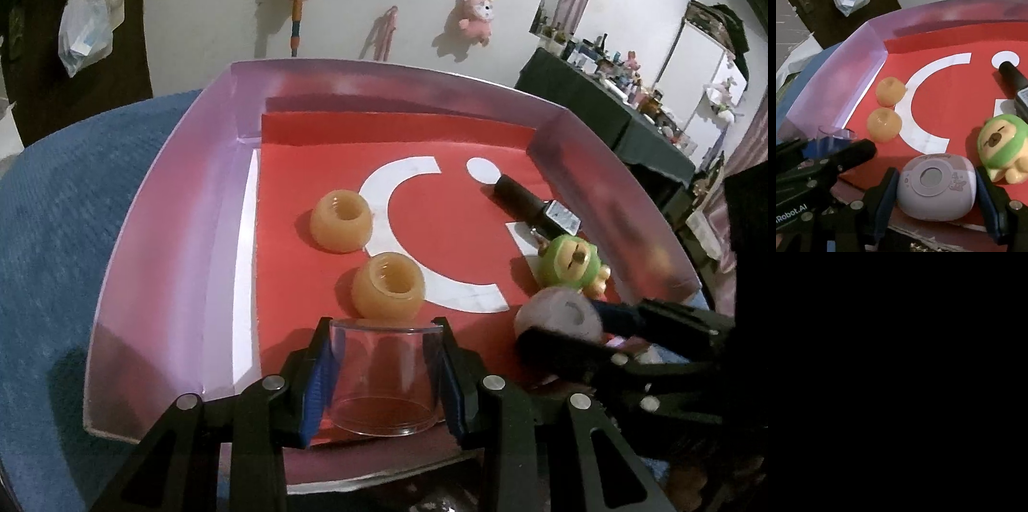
camera to the spot at pixel (x=784, y=91) distance pls
A. 669 mm B. 308 mm
A
Estimate the real-world distance between the spot at pixel (x=995, y=93) and the black cap at pixel (x=1015, y=75).
A. 27 mm B. 58 mm
A
Check which of the green-hooded yellow animal figurine at pixel (x=1008, y=149) and the spot at pixel (x=995, y=93) is farther from the camera.
A. the spot at pixel (x=995, y=93) B. the green-hooded yellow animal figurine at pixel (x=1008, y=149)
A
Give me the range from the camera to the black cap at pixel (x=1015, y=75).
A. 324 mm B. 508 mm C. 132 mm D. 207 mm
C
Does the gap between the lens and the spot at pixel (x=824, y=151) exceed 120 mm?
A. No B. Yes
B
Please tell me the depth of the spot at pixel (x=905, y=157) as seen from the camera.
A. 160 mm B. 672 mm C. 328 mm D. 78 mm
A
Which has the larger depth value, the spot at pixel (x=905, y=250) or the spot at pixel (x=930, y=134)?
A. the spot at pixel (x=930, y=134) B. the spot at pixel (x=905, y=250)
A
Now find how far the green-hooded yellow animal figurine at pixel (x=1008, y=149) is from the spot at pixel (x=784, y=91).
A. 851 mm B. 1572 mm C. 460 mm D. 2905 mm
A
